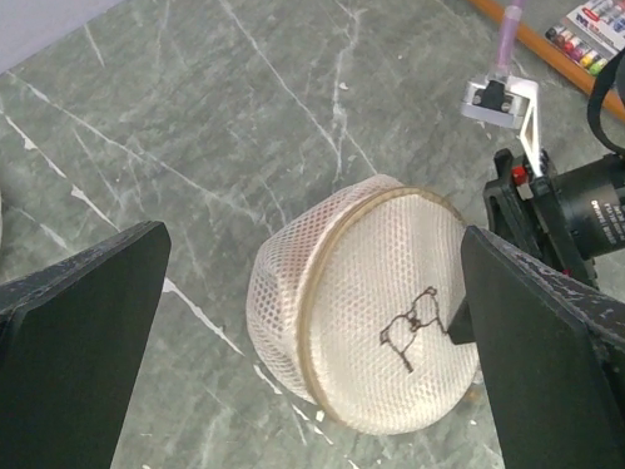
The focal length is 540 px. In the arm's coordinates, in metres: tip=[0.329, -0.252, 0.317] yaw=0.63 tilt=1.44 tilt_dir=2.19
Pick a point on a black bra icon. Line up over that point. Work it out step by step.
Black bra icon: at (407, 320)
Spot straight below the gripper: (305, 376)
Offset right in the image: about 0.066 m
Offset up in the image: about 0.040 m
Image right, in the arm's axes = (cos(yaw), sin(yaw)) = (cos(0.63), sin(0.63)) = (0.808, 0.589)
Image up, in the arm's axes = (-sin(yaw), cos(yaw)) = (-0.589, 0.808)
Move = offset right * image right + offset up * image up = 0.066 * (0.808, 0.589) + 0.040 * (-0.589, 0.808) = (0.030, 0.071) m
Goal = tip + move = (0.329, -0.252) + (0.030, 0.071) = (0.359, -0.181) m
Distance to move = sqrt(0.030^2 + 0.071^2) = 0.077 m
Lined up before moving (within 0.02 m)? 0.077 >= 0.02, so no
